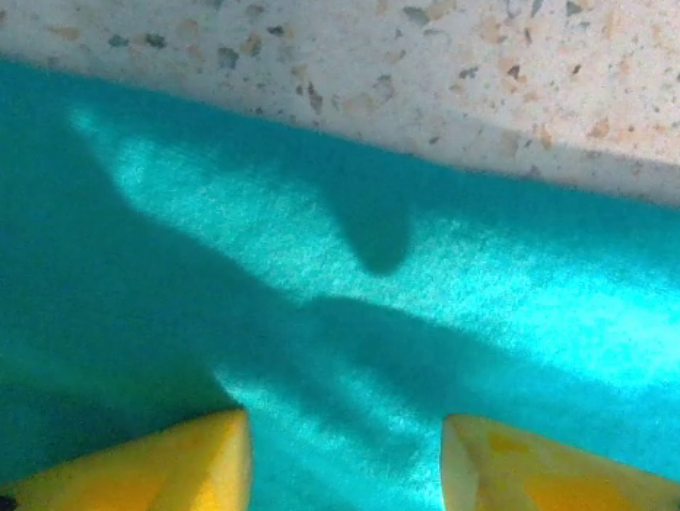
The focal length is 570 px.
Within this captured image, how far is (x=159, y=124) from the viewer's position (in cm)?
7.8

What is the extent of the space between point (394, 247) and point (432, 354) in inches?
0.90

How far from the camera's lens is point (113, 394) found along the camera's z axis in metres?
0.092

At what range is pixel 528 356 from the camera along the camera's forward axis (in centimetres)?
10.6

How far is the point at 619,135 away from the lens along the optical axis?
0.323 ft

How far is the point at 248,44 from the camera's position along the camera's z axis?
0.263 ft

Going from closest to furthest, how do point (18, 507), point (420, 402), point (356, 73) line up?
point (18, 507), point (356, 73), point (420, 402)

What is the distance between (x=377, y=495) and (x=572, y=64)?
0.281 ft

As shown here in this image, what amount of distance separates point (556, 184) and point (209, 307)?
0.063m

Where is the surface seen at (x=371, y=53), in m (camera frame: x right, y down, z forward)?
(0.005, -0.030, 0.084)

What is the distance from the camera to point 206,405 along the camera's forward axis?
9.6 cm

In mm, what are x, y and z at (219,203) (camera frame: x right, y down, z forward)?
(-18, -8, 83)

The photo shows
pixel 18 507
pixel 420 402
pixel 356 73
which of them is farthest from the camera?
pixel 420 402

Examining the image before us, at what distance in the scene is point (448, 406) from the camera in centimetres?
10.8

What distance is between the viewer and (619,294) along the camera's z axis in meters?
0.103

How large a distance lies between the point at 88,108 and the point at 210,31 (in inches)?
0.78

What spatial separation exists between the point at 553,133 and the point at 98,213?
0.074 meters

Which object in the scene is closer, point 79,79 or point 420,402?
point 79,79

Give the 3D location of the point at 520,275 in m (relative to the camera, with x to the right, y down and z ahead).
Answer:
(0.031, 0.003, 0.098)

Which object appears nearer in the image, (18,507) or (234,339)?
(18,507)

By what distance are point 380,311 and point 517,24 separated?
0.167 feet

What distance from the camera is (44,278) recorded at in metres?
0.082

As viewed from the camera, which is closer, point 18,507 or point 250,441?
point 18,507
